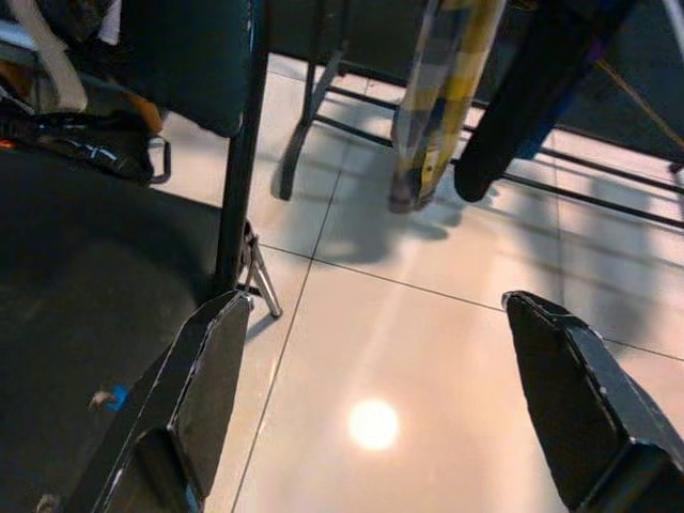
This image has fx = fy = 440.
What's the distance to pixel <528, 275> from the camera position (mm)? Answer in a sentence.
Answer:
Relative to the camera, pixel <528, 275> sits at a depth of 938 mm.
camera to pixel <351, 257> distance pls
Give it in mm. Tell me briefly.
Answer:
The depth at pixel <351, 257> is 901 mm.
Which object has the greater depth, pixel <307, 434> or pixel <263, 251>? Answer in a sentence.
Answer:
Between pixel <307, 434> and pixel <263, 251>, the object deeper in the scene is pixel <263, 251>.
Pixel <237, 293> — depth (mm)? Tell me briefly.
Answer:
Pixel <237, 293> appears at a camera distance of 105 mm.
